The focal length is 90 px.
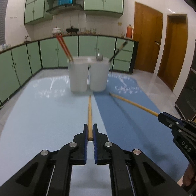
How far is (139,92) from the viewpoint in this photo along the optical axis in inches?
15.69

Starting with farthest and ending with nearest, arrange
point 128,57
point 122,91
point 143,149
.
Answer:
point 128,57
point 122,91
point 143,149

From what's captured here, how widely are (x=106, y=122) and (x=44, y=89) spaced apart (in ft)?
0.949

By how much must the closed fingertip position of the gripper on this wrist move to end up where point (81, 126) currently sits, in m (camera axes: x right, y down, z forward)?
(-0.031, 0.033, 0.103)

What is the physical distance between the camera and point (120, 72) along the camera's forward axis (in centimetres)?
194.8

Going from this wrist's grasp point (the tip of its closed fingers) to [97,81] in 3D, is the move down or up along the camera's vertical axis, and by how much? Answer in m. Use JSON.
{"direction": "up", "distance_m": 0.103}

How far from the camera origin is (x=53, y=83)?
38.7cm

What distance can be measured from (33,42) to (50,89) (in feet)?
6.135

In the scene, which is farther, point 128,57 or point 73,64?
point 128,57

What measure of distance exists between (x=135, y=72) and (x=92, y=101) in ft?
7.286

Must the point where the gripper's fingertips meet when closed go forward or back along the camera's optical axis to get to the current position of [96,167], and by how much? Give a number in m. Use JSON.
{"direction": "forward", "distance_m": 0.021}

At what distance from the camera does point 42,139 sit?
0.182 meters

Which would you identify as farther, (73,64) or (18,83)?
(18,83)

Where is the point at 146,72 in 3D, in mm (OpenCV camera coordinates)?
(1390, -732, 2321)

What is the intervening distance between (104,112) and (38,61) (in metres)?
2.132

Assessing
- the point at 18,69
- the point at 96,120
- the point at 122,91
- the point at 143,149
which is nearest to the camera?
the point at 143,149

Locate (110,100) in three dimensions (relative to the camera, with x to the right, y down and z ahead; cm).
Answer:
(4.3, 0.7, 33.1)

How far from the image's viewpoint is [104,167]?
15.1 centimetres

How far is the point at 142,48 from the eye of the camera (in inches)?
79.53

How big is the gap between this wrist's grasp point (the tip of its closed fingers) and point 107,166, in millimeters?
109

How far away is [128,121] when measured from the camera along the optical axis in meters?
0.259

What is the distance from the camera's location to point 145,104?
13.02 inches

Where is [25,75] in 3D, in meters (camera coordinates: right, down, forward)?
(-1.335, -0.453, 1.297)

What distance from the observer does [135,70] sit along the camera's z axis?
7.525 feet

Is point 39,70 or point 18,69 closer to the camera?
point 18,69

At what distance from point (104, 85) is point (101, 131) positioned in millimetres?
194

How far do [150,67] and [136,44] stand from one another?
1134 millimetres
